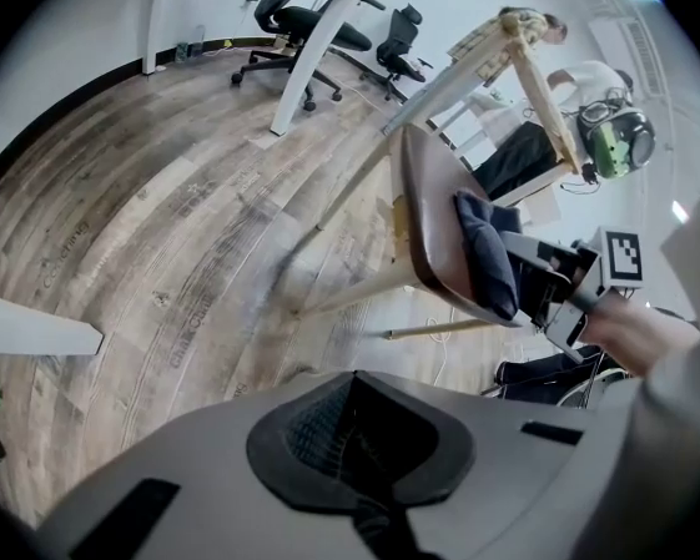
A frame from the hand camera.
the spot at [273, 291] distance to camera - 0.477 meters.
estimated 3D distance, the spot at [362, 327] to the spot at [286, 243] - 0.348 meters.
front-most of the spot at [276, 252], the spot at [517, 240] - The spot at [517, 240].
the spot at [286, 243] observed depth - 0.536 meters.
estimated depth of the spot at [490, 311] - 0.175 meters.
camera-to-spot at [362, 327] distance - 0.590 meters.
the spot at [223, 162] depth - 0.490 meters.
the spot at [517, 240]–the spot at [223, 162] distance - 0.758 meters.
